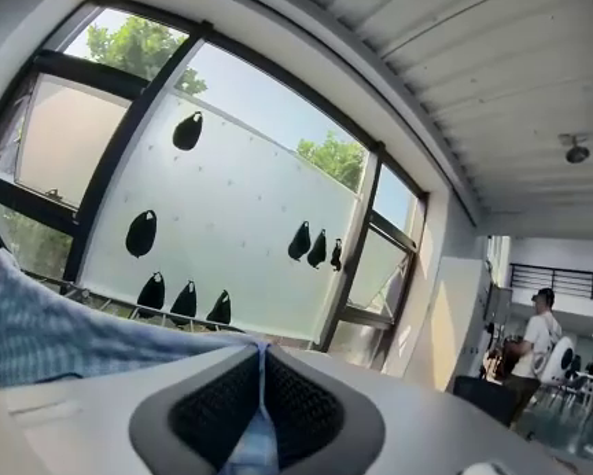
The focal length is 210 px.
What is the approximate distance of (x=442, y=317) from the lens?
64.38 inches

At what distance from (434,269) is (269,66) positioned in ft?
7.361

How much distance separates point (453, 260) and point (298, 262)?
150.8cm

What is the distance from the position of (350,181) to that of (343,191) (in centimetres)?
12.4

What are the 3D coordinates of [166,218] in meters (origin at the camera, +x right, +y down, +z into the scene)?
(-0.700, -0.107, 0.993)

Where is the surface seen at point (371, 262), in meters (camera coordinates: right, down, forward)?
(0.681, 0.225, 1.856)

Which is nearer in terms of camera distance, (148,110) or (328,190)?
(148,110)

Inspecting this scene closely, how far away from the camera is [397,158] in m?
1.910

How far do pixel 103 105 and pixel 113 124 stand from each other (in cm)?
15.9

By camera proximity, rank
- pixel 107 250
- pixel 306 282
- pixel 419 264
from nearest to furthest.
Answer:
pixel 107 250 → pixel 306 282 → pixel 419 264

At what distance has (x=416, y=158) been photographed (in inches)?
70.31

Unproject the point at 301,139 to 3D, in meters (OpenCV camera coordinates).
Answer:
(0.046, -0.707, 1.434)

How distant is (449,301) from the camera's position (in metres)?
1.644

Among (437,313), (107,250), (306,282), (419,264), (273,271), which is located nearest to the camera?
(107,250)

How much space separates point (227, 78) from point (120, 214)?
1.090 metres

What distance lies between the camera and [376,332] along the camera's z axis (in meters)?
2.064

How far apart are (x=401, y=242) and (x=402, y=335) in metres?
0.916

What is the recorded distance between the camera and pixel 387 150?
185.0 cm

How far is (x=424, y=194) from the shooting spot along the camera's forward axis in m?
2.234

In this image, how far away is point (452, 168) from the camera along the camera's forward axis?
183.4 cm

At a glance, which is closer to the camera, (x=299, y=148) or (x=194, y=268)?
(x=194, y=268)

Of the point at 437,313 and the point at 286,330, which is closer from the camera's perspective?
the point at 286,330

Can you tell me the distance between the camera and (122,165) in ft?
2.714
